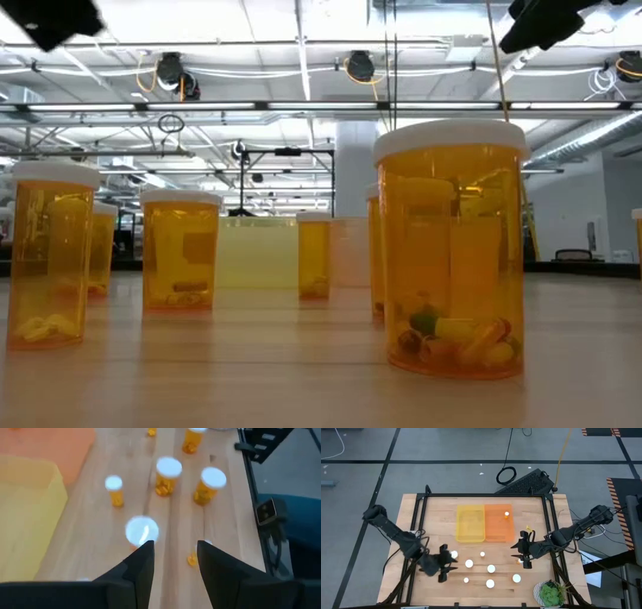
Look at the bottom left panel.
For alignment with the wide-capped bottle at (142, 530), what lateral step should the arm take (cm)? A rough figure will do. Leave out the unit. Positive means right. -4
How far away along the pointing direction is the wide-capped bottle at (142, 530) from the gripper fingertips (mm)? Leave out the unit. 105
